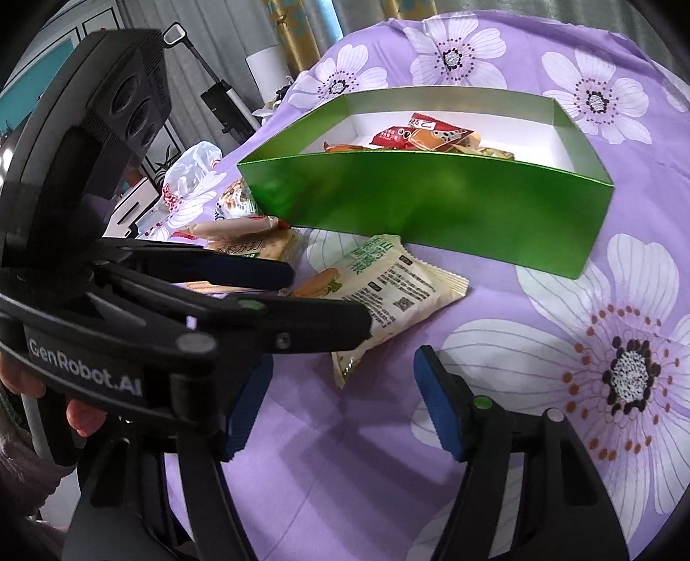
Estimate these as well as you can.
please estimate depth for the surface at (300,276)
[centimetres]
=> around 19.0 cm
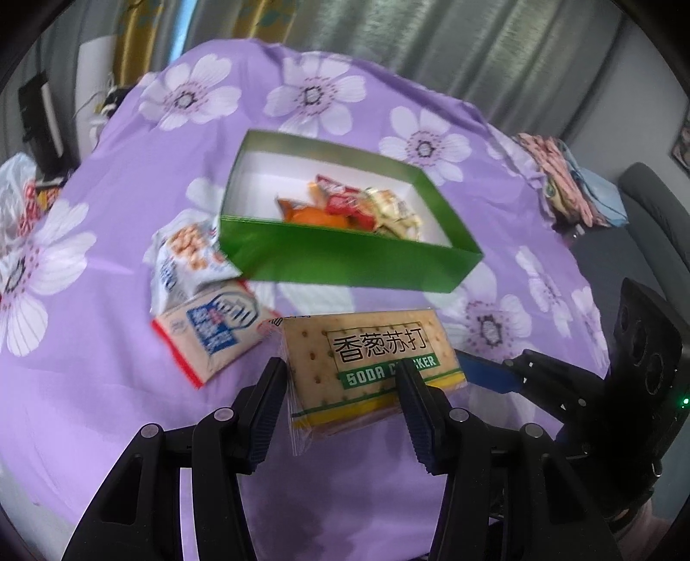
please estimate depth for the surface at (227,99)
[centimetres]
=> around 42.9 cm
